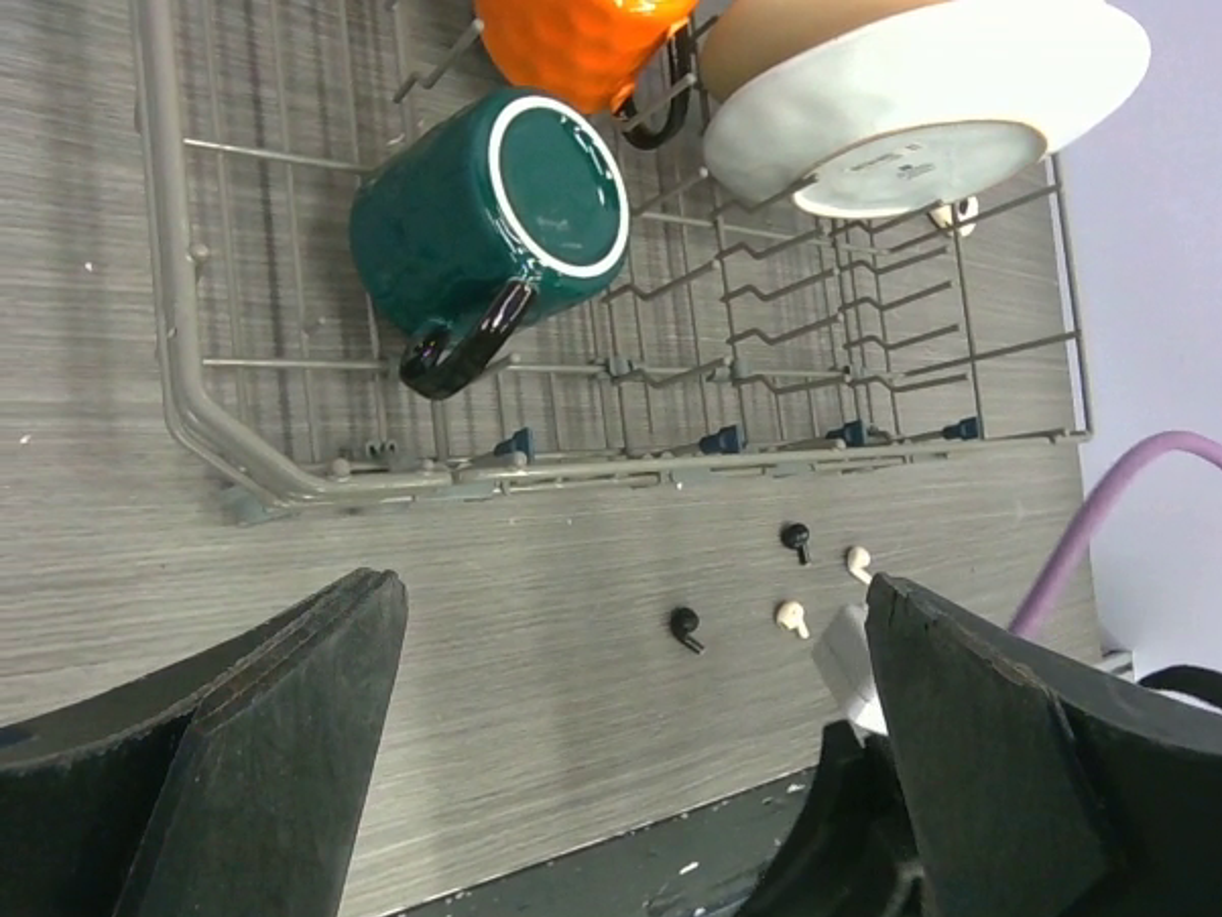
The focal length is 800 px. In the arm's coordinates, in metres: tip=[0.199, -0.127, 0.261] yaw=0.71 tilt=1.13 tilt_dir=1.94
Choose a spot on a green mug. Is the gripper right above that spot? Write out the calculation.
Green mug: pixel (491, 228)
Spot straight below the gripper: (304, 600)
Offset right in the picture ≈ 0.025 m
Offset up in the picture ≈ 0.129 m
Picture right, in the arm's axes = (cos(yaw), sin(yaw)) = (cos(0.71), sin(0.71)) = (0.758, 0.652)
Picture up, in the arm's axes = (-sin(yaw), cos(yaw)) = (-0.652, 0.758)
Move = offset right × picture right + offset up × picture up = 0.025 × (0.758, 0.652) + 0.129 × (-0.652, 0.758) = (-0.065, 0.114) m
Target = tip + move = (0.199, -0.127) + (-0.065, 0.114) = (0.134, -0.013) m
Distance to move = √((-0.065)² + 0.114²) = 0.131 m
Lined up (within 0.02 m)? 0.131 ≥ 0.02, so no
